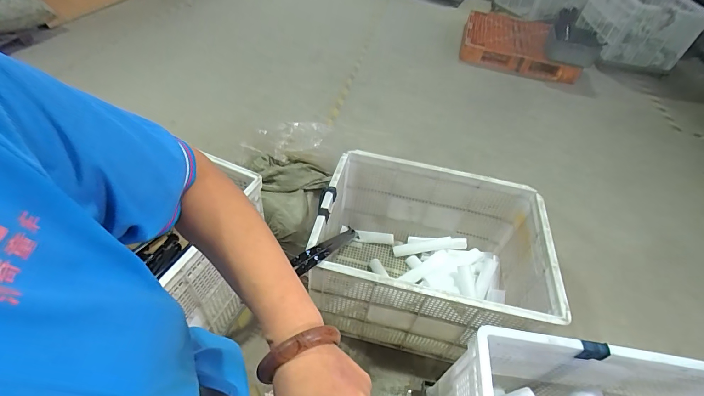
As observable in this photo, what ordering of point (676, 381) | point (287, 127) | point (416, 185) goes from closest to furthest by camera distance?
1. point (676, 381)
2. point (416, 185)
3. point (287, 127)

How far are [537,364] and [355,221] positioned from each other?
103.8cm

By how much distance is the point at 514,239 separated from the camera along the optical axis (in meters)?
1.501

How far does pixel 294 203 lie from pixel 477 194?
0.809 m

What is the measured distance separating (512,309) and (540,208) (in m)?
0.563

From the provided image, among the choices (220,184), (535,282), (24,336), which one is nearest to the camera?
(24,336)

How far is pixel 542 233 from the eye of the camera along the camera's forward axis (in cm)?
126.0

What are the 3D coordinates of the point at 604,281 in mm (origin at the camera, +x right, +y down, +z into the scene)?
(1448, 482, 1954)

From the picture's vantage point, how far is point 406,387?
1.313 metres

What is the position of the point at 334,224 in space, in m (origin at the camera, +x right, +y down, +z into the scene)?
(-0.092, 0.144, 1.821)

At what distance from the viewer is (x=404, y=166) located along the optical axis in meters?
1.454

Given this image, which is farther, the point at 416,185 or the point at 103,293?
the point at 416,185

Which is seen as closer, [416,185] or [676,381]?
[676,381]

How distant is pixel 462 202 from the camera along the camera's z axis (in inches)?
60.37

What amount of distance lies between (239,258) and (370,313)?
1034 mm

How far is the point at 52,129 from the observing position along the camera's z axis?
20.7cm

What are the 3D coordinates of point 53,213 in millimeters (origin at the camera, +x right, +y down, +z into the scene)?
(-180, 10, 204)

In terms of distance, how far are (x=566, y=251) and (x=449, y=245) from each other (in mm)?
953

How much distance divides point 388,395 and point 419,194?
2.700ft

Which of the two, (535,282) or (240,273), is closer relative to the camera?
(240,273)

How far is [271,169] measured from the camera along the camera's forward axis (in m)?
1.610

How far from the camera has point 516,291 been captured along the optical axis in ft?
4.607

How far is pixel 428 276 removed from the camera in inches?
62.74
